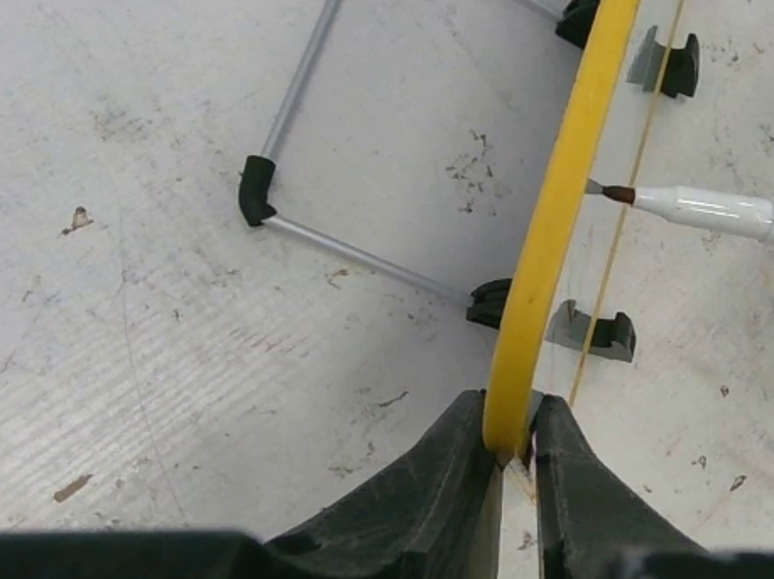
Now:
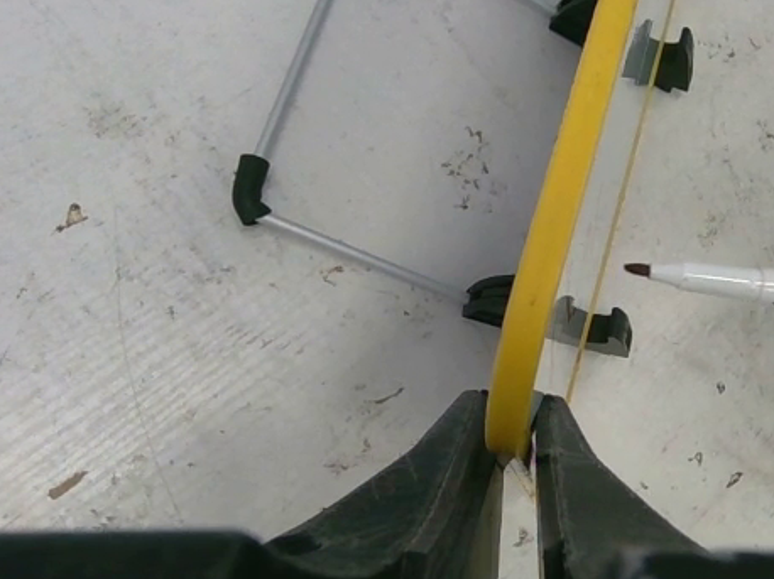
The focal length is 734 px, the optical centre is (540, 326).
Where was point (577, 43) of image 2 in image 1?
[579, 45]
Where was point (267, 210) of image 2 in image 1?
[273, 211]
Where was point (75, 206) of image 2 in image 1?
[81, 210]
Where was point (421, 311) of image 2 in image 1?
[425, 314]
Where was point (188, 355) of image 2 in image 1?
[193, 358]
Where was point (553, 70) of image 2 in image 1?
[557, 73]
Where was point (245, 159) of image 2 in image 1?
[252, 160]
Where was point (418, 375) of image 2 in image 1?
[422, 378]
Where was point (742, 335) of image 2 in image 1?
[746, 338]
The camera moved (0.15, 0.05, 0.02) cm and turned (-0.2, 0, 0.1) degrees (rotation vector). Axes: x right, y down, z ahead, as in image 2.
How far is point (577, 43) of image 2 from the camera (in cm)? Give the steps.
Match in image 1: (579, 45)
Lens distortion: small
With the camera's turn undone = (579, 45) rotated by (0.2, 0, -0.1) degrees = (579, 42)
Parallax in x = 579 - 577 = 2 px, too small to triangulate
Depth ≈ 34.9 cm
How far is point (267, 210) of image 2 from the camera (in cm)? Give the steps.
Match in image 1: (273, 211)
Lens distortion: small
With the camera's turn undone = (273, 211) rotated by (0.2, 0, -0.1) degrees = (273, 209)
Parallax in x = 273 - 267 = 6 px, too small to triangulate
Depth ≈ 28.0 cm
